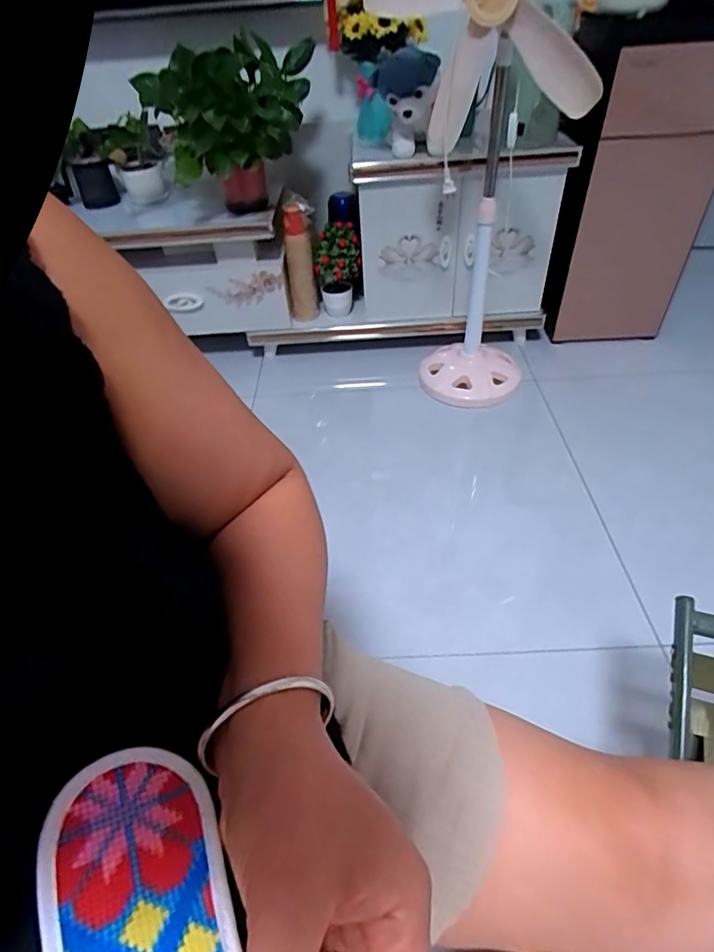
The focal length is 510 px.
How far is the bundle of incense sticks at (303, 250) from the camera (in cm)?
136.4
